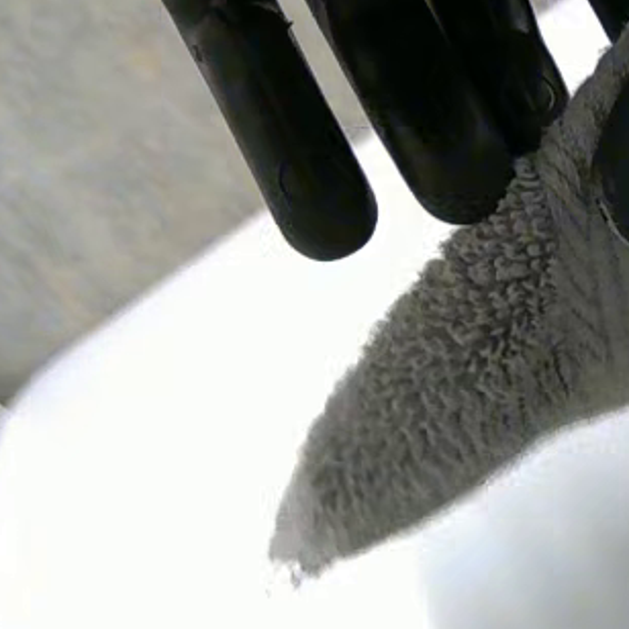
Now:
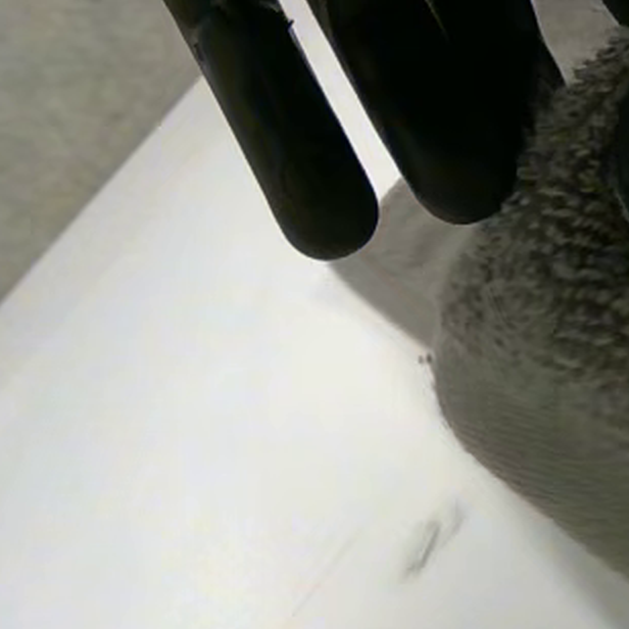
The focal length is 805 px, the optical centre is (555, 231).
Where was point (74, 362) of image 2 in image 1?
[181, 401]
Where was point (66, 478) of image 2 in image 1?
[145, 534]
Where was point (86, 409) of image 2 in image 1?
[183, 460]
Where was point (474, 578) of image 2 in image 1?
out of view
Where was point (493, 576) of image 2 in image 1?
out of view
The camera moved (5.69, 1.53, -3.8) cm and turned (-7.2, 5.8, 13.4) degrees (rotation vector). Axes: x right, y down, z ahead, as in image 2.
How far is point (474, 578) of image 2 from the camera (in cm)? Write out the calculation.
Same point in image 1: out of view, so can't triangulate
Depth by eye ~ 24.1 cm
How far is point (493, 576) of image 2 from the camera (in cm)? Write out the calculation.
Same point in image 1: out of view, so can't triangulate
Depth by eye ~ 23.7 cm
